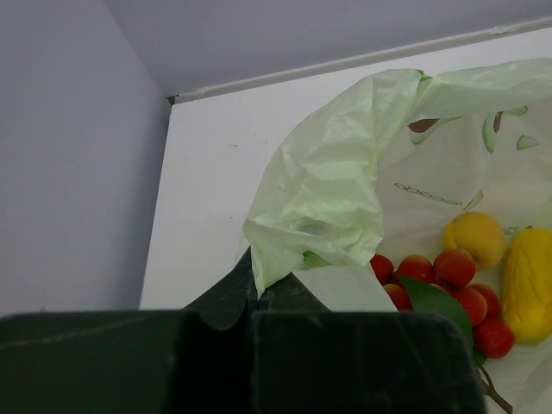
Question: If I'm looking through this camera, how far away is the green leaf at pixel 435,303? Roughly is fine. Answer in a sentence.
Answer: The z-distance from the camera to the green leaf at pixel 435,303 is 28 centimeters.

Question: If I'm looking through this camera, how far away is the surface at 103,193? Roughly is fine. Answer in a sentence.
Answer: The z-distance from the camera to the surface at 103,193 is 47 centimeters.

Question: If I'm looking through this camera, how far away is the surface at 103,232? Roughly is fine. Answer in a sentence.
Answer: The z-distance from the camera to the surface at 103,232 is 46 centimeters.

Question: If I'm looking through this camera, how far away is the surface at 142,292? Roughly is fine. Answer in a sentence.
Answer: The z-distance from the camera to the surface at 142,292 is 46 centimeters.

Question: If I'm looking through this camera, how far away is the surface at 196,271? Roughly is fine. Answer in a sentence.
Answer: The z-distance from the camera to the surface at 196,271 is 46 centimeters.

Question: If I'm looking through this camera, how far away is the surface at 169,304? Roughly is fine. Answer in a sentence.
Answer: The z-distance from the camera to the surface at 169,304 is 44 centimeters.

